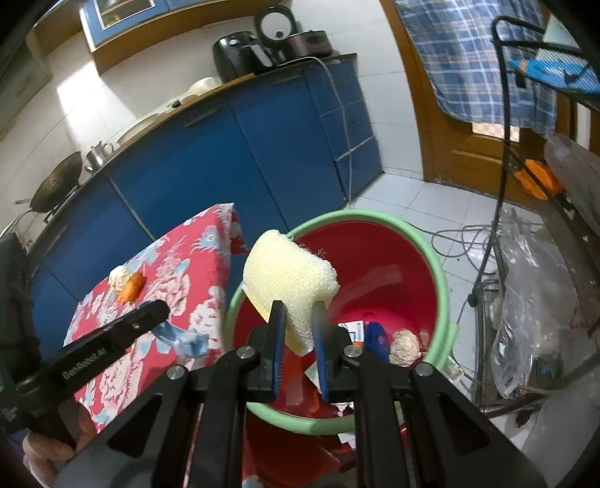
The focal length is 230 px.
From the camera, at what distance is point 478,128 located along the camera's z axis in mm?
715

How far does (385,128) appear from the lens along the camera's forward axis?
1.123 m

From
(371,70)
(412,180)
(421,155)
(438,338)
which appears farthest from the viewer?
(412,180)

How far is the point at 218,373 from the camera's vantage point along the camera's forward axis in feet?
0.215

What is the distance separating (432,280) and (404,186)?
3.897 ft

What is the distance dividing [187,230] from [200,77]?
1.094 m

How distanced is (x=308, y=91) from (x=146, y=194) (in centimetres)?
77.3

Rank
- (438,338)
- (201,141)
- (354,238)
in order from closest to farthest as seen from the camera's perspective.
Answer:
(438,338), (354,238), (201,141)

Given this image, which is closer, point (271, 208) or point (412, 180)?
point (271, 208)

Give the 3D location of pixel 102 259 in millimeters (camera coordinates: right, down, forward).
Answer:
(-644, 34, 556)

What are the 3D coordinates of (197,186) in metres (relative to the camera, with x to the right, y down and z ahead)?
(-0.343, -0.211, 0.710)

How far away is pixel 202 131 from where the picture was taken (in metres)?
0.649

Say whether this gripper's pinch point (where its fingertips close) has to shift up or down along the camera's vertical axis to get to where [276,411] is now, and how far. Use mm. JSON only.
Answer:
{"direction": "down", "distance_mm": 101}

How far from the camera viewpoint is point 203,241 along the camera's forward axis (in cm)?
35.0

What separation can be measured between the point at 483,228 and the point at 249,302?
1031 millimetres

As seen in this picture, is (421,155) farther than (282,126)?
Yes

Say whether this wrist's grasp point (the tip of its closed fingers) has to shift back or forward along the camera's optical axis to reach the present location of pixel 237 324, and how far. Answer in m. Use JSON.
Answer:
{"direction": "forward", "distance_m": 0.133}

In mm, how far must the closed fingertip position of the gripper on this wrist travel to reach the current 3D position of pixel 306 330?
15

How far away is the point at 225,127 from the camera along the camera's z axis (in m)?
0.694

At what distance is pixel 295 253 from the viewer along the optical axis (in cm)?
15.4

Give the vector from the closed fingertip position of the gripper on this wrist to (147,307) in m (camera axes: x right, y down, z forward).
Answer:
(-0.111, 0.006, 0.009)

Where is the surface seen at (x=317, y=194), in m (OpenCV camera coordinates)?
(0.092, -0.258, 1.076)

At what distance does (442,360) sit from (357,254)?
0.193 meters

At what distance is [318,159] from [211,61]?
879mm

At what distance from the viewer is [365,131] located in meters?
1.148

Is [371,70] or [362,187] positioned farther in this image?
[362,187]

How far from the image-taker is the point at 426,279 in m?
0.213
